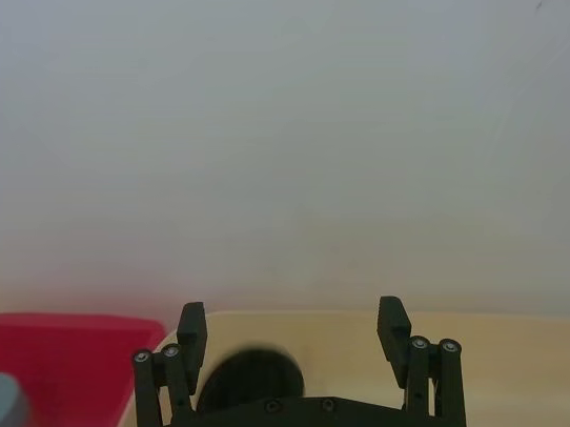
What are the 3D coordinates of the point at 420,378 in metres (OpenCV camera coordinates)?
(0.044, 0.054, 0.135)

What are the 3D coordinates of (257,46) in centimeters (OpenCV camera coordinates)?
(-1.7, -10.2, 25.3)

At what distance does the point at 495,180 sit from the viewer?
0.276 meters

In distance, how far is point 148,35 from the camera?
0.851 feet

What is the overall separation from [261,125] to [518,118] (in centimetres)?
16.0

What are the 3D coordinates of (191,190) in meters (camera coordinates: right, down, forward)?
(-0.073, -0.018, 0.325)

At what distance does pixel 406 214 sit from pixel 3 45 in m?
0.307

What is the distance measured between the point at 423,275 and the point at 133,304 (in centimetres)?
27.6

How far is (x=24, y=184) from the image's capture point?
35.1 cm

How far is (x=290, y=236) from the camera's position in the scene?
33.3cm

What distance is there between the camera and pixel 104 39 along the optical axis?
0.872 ft

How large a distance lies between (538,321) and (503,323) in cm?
2.4

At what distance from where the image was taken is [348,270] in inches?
13.46

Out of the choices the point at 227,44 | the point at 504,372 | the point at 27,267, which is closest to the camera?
the point at 227,44

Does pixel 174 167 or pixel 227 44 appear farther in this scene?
pixel 174 167

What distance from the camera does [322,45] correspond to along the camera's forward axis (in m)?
0.246

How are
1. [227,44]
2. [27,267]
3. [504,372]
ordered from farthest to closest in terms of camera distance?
[27,267] > [504,372] > [227,44]

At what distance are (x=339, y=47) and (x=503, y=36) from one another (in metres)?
0.089

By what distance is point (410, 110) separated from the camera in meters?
0.259

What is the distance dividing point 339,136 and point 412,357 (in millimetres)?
168

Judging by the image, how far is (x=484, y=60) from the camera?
9.26 inches

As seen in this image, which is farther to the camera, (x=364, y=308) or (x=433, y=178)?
(x=364, y=308)
